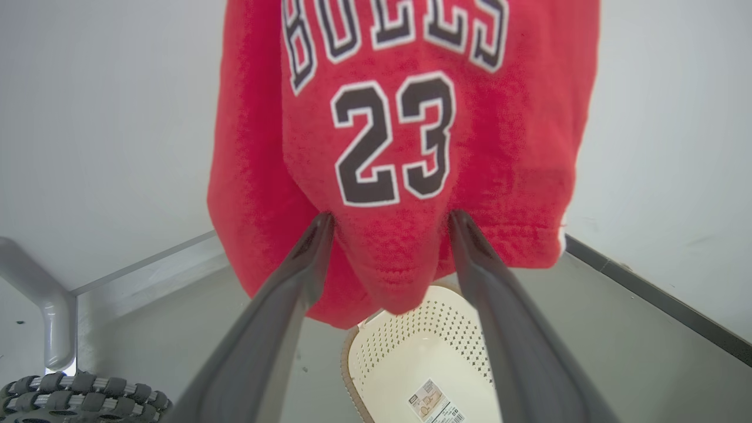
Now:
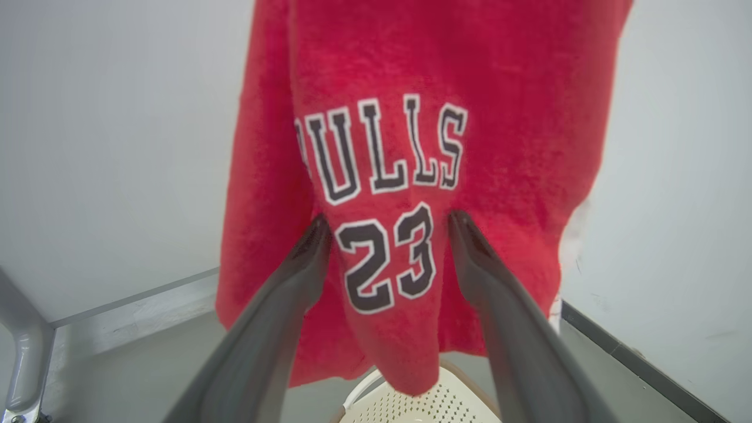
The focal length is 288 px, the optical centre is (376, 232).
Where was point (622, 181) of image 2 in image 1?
[608, 101]
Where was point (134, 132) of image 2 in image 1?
[117, 96]
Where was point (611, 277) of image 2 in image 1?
[599, 199]
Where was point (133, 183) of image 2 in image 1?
[125, 150]
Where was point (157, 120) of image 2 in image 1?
[138, 81]
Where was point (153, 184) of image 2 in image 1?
[144, 149]
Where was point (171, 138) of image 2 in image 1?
[154, 99]
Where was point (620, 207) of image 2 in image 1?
[606, 128]
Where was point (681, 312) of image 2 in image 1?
[666, 224]
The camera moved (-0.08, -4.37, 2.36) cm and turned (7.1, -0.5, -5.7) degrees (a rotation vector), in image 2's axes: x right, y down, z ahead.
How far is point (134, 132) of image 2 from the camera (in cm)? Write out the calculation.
Match in image 1: (117, 96)
Lens distortion: too large to triangulate
Depth ≈ 48.9 cm
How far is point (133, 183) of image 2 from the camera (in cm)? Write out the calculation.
Match in image 1: (125, 150)
Lens distortion: too large to triangulate
Depth ≈ 53.1 cm
